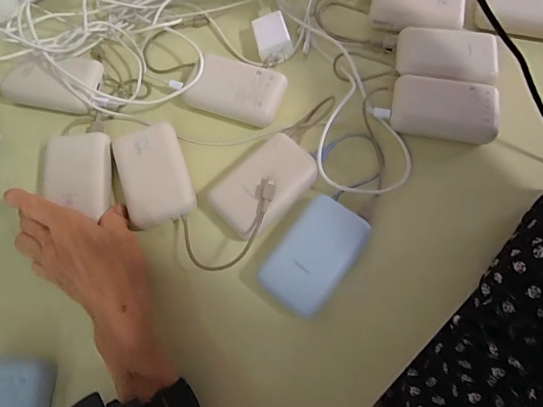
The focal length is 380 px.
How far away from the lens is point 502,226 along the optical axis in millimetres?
362

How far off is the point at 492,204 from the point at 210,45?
1.176 ft

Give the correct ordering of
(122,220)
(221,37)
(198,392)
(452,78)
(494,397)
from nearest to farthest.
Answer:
1. (494,397)
2. (198,392)
3. (122,220)
4. (452,78)
5. (221,37)

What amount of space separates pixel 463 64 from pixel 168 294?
1.220 feet

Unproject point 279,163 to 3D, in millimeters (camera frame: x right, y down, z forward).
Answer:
(7, -38, 365)

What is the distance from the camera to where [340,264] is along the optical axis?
0.334m

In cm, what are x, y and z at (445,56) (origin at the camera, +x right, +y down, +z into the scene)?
(18.3, -15.4, 40.0)

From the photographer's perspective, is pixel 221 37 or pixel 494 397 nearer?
pixel 494 397

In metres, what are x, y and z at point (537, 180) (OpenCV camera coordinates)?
(0.262, -0.022, 0.375)

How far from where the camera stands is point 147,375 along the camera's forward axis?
278 millimetres

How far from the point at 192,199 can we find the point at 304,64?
205mm

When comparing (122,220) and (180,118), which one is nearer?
(122,220)

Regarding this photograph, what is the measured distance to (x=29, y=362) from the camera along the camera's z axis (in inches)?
12.54

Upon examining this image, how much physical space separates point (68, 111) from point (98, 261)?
21.0 centimetres

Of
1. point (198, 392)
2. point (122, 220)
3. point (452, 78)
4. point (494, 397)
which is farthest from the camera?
point (452, 78)

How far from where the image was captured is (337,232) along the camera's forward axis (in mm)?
344

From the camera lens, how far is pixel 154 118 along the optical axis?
16.44 inches

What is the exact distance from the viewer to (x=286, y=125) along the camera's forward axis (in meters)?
0.413

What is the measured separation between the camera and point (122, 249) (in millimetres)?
317

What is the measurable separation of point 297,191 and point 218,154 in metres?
0.099

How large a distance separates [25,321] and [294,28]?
0.414 m

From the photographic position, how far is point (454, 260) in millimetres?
354

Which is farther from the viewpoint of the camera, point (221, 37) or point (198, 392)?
point (221, 37)
